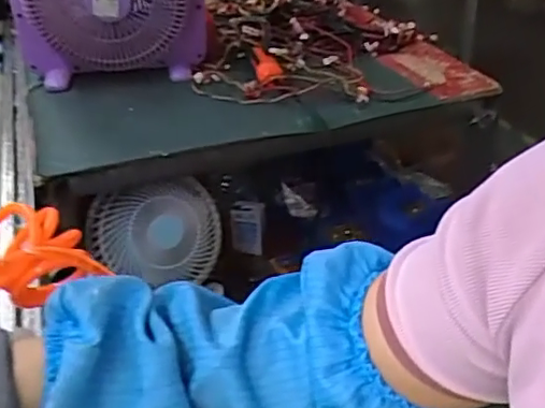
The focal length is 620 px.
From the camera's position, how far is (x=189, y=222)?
0.98m

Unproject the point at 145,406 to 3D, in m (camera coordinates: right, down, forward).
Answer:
(-0.062, 0.099, 0.318)

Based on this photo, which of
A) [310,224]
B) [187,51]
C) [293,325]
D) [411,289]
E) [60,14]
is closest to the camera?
[411,289]

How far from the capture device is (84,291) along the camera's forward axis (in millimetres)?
327

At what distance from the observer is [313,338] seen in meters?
0.34

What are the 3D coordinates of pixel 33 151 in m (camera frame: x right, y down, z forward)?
(-0.326, -0.073, 0.870)

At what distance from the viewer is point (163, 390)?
0.32m

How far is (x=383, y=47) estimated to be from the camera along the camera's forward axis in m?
1.17

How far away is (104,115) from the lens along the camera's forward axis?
3.115 feet

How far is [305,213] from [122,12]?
0.53m

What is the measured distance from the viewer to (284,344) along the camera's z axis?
354 mm

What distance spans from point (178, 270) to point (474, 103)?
55.4cm

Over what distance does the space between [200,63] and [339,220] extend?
0.43 meters

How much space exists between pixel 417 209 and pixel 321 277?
946 millimetres

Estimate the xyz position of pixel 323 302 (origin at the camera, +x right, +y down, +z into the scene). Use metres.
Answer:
(0.028, 0.054, 0.344)

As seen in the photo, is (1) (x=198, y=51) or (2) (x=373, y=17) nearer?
(1) (x=198, y=51)

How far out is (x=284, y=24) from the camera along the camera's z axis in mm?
1151

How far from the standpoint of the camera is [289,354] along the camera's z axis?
35.1 cm

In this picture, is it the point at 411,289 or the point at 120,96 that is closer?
the point at 411,289

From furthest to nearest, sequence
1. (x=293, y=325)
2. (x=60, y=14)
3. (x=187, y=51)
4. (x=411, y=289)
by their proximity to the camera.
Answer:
1. (x=187, y=51)
2. (x=60, y=14)
3. (x=293, y=325)
4. (x=411, y=289)

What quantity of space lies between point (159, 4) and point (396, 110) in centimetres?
41.3

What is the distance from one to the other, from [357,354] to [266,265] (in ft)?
3.07

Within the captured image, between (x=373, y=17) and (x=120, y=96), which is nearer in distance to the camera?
(x=120, y=96)
